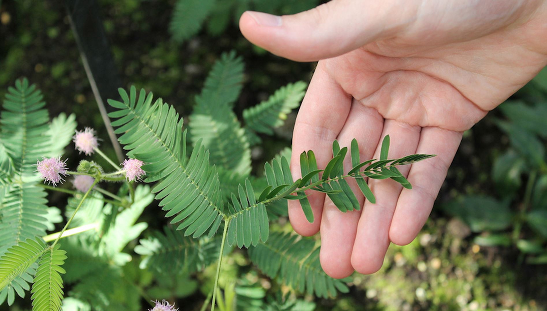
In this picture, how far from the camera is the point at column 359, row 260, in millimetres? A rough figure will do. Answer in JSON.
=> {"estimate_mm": 282}
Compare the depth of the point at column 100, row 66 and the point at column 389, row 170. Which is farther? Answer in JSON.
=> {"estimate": "point at column 100, row 66"}
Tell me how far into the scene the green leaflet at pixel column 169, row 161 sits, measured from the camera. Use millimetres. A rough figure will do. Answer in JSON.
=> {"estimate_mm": 255}
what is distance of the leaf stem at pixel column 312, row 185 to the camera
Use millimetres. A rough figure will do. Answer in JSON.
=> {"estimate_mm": 260}
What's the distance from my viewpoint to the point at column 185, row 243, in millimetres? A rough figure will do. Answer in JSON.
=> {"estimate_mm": 319}
